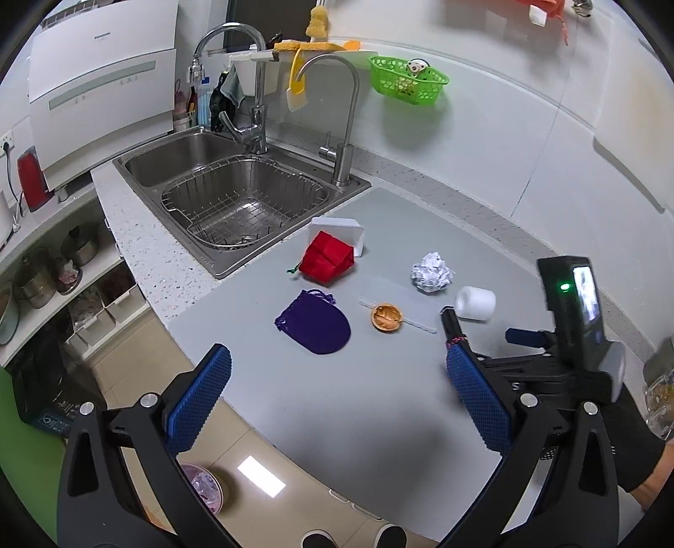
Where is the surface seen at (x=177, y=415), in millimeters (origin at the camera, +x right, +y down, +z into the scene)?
(-50, 44, 61)

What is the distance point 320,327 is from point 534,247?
1.569 feet

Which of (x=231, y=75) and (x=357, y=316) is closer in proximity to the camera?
(x=357, y=316)

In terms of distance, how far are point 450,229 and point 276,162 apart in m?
0.44

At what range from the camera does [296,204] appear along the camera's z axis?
59.4 cm

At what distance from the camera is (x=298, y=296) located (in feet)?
0.98

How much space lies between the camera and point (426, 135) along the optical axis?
1.546ft

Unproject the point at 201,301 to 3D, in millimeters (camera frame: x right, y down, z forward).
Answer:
(-167, 35, 287)

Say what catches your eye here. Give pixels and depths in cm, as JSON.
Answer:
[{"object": "purple pouch", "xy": [316, 327], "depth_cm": 28.3}]

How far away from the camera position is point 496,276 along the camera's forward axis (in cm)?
40.6

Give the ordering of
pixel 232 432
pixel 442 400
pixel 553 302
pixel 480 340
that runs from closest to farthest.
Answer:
pixel 553 302
pixel 442 400
pixel 480 340
pixel 232 432

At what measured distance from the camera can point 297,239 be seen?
0.39 m

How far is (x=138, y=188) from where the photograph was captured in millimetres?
446

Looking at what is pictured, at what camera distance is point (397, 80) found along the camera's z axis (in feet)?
1.17

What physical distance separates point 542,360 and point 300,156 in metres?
0.66

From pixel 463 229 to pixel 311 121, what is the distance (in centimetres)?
47.7

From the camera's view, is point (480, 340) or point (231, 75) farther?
point (231, 75)

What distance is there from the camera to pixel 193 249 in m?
0.34
